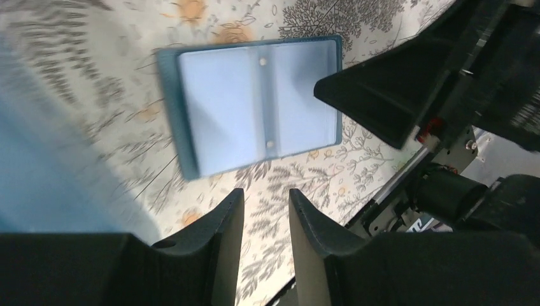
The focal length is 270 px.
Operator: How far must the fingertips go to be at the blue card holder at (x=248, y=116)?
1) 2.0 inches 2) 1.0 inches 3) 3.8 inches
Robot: 3)
